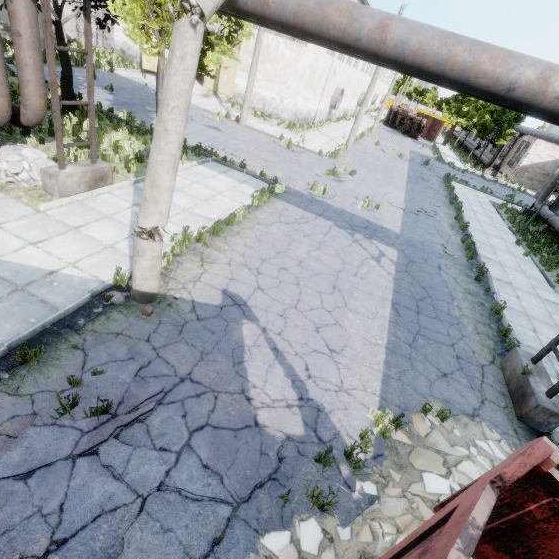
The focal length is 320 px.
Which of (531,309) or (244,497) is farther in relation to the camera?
(531,309)

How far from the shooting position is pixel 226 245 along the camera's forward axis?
8691 mm

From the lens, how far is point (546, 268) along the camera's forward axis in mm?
14573

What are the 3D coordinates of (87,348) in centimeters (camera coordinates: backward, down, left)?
(-505, 109, 305)

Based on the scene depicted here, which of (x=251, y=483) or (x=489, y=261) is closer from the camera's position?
(x=251, y=483)

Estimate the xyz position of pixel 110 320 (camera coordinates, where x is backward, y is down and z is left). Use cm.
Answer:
(-561, 72, 298)

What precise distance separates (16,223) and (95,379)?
4695 mm

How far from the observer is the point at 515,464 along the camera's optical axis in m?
1.88

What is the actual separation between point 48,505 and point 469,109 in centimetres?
6139

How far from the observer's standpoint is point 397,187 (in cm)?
1962

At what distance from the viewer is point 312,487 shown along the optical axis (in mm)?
4320

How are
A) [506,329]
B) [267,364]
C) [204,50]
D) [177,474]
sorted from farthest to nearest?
[204,50], [506,329], [267,364], [177,474]

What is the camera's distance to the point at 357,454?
4.53m

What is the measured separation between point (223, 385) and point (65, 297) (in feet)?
10.8

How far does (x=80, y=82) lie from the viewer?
1842cm

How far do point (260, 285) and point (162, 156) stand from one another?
3.73 meters

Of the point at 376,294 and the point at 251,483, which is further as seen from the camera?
the point at 376,294

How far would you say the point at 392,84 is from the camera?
118ft

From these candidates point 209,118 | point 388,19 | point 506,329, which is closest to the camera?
point 388,19

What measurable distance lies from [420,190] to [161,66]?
1646 cm

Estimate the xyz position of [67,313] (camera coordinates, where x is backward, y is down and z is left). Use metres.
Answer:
(-5.40, 0.58, 3.60)

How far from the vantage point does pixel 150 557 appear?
10.8 feet

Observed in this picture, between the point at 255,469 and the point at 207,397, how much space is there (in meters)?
1.27
